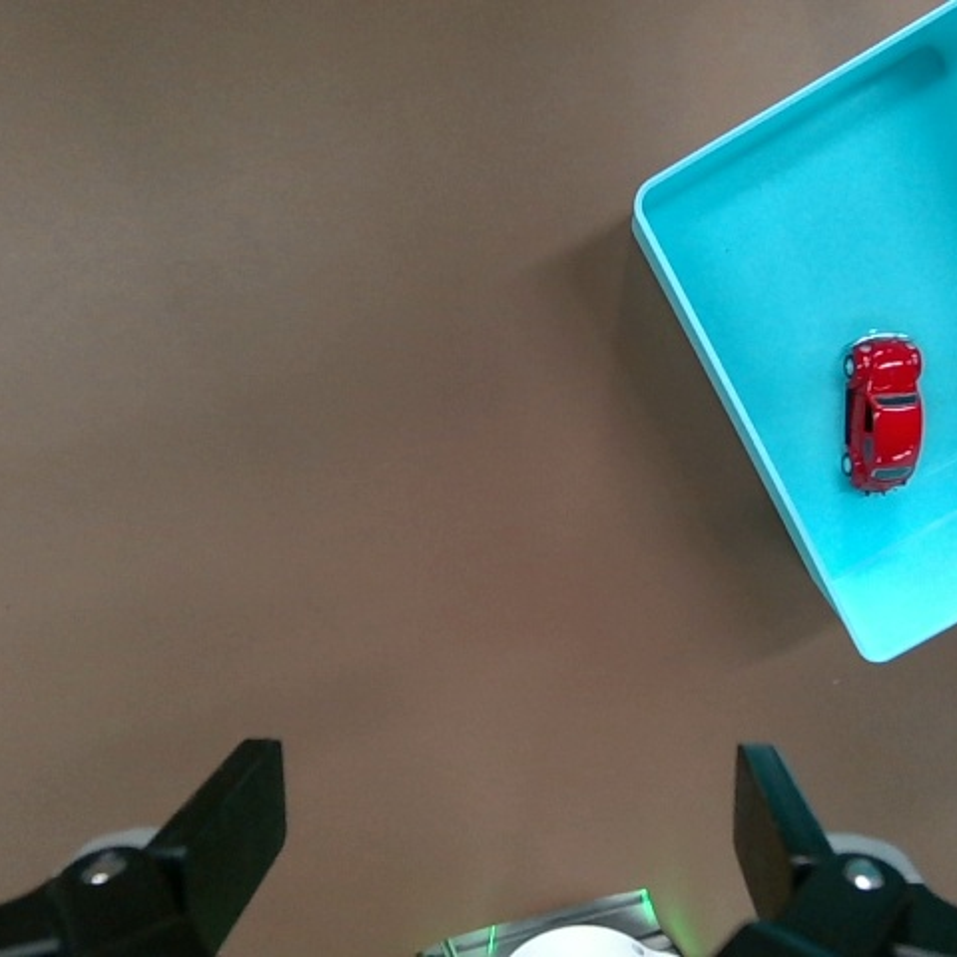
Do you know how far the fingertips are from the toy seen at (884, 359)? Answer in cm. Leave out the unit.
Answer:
42.8
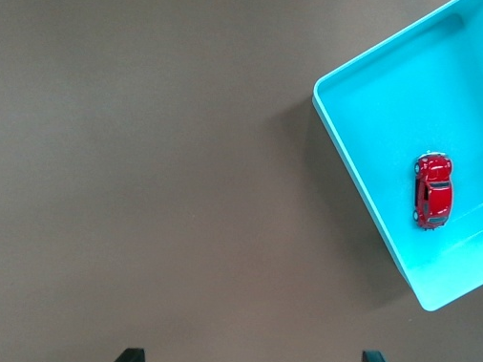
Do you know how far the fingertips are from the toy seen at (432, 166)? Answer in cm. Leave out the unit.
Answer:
42.6
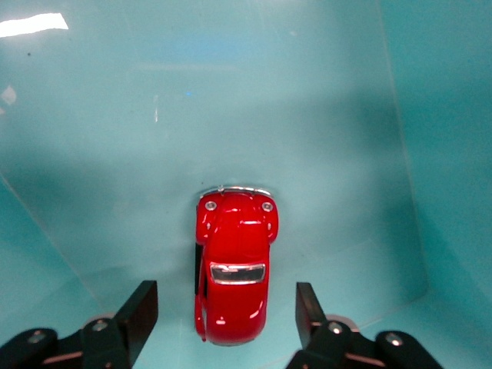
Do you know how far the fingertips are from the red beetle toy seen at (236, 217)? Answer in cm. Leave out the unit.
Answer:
4.3
